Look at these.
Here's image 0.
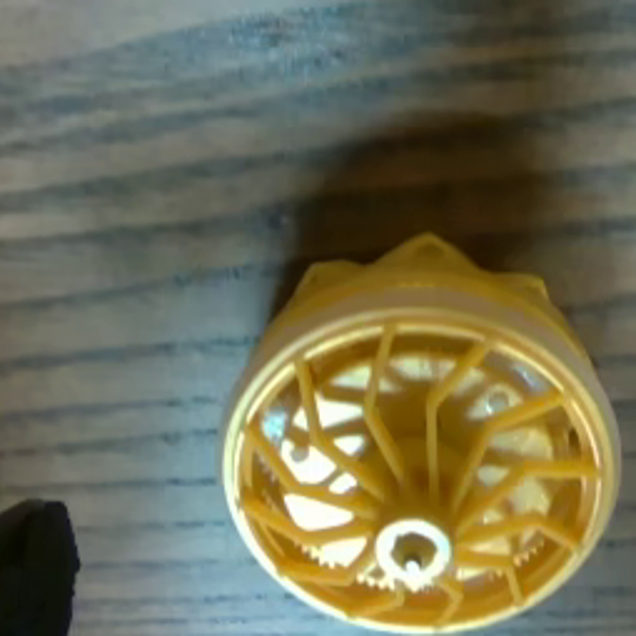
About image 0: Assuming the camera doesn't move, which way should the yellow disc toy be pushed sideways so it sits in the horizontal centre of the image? left
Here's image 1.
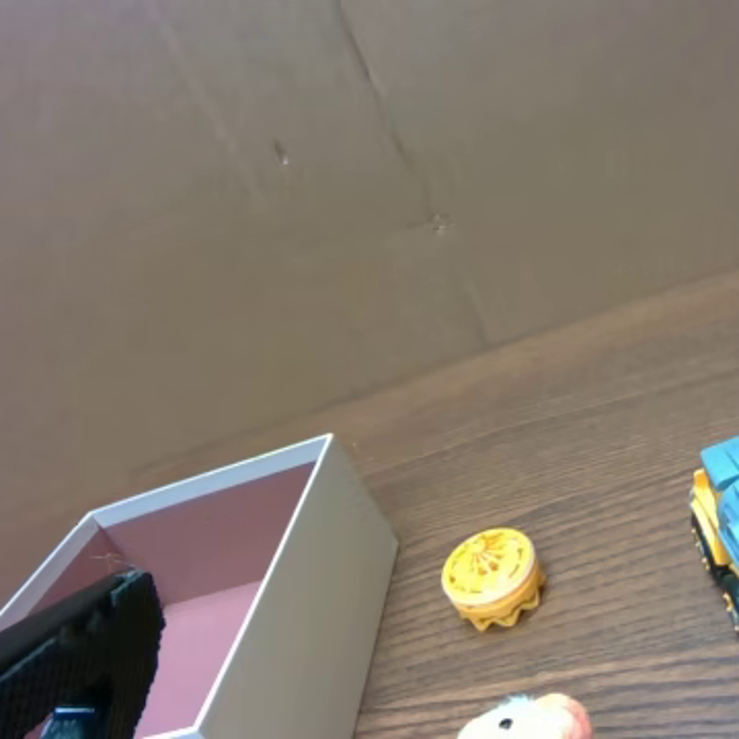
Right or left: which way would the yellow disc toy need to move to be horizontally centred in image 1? left
